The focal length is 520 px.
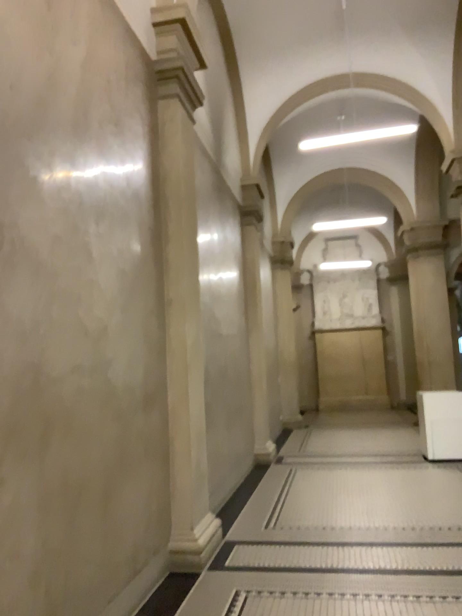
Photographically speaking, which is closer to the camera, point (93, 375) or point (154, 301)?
point (93, 375)

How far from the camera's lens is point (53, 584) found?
248 cm

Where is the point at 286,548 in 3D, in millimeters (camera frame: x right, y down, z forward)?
(452, 2013, 4316)

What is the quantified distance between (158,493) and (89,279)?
1.90 m

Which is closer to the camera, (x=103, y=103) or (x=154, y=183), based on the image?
(x=103, y=103)

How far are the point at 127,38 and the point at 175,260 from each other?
1.75m

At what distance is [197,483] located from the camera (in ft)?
14.8

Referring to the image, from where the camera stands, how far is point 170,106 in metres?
4.68

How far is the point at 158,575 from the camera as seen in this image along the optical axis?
383 centimetres

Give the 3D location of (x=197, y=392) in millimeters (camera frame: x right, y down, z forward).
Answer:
(-307, 762, 4605)

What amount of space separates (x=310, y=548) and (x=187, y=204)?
3098 millimetres

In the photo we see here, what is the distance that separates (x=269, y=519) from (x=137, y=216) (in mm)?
2996

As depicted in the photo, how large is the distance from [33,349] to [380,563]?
3068 millimetres

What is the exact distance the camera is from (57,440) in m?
2.62

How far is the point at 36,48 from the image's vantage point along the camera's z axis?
267 centimetres

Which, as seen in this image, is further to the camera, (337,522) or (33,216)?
(337,522)

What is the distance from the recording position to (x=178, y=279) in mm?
4457

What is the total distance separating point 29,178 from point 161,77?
253cm

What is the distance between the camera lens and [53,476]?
2551mm

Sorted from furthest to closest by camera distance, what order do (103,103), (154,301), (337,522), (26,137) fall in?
(337,522)
(154,301)
(103,103)
(26,137)

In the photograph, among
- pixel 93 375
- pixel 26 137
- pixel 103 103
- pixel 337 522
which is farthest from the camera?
pixel 337 522

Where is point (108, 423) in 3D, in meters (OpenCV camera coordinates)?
(-0.76, 0.72, 3.21)

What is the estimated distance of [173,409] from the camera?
432 cm
